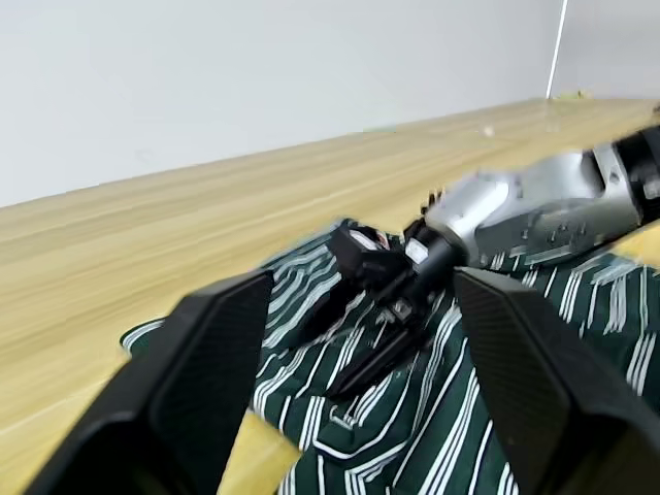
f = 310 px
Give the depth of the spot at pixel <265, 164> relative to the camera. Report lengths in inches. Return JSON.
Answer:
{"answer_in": 26.4}
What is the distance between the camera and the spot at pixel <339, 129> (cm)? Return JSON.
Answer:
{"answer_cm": 82.1}
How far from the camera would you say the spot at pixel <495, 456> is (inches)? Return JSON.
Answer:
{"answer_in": 6.5}
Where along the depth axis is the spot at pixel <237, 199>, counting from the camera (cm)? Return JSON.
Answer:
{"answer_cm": 50.7}
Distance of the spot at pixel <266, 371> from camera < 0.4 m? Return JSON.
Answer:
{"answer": true}
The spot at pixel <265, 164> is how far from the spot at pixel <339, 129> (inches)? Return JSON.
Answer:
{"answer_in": 10.3}
